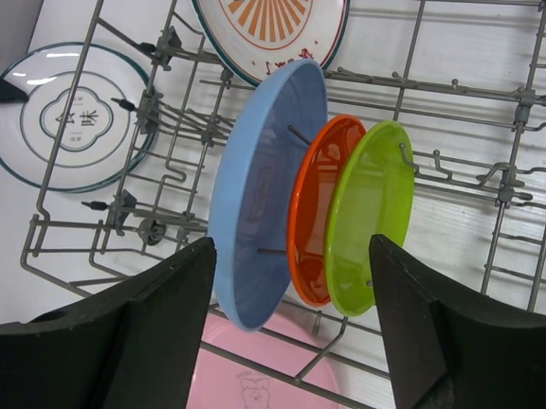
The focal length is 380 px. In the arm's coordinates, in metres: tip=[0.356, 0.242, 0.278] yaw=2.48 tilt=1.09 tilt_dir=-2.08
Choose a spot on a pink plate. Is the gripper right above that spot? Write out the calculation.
Pink plate: at (256, 382)
Going straight down, the gripper lands at: (343, 252)
Gap right in the image ~ -0.130 m
Gap up in the image ~ -0.129 m
Image right, in the arm's axes = (cos(yaw), sin(yaw)) = (cos(2.48), sin(2.48)) = (-0.789, 0.614)
Image up, in the arm's axes = (-sin(yaw), cos(yaw)) = (-0.614, -0.789)
Move = gap right * image right + gap up * image up = -0.130 * (-0.789, 0.614) + (-0.129) * (-0.614, -0.789) = (0.182, 0.022) m
New position = tip + move = (0.356, 0.242) + (0.182, 0.022) = (0.538, 0.264) m
Length of the move = sqrt(0.182**2 + 0.022**2) = 0.183 m
Lined up (within 0.02 m)? 0.183 >= 0.02, so no
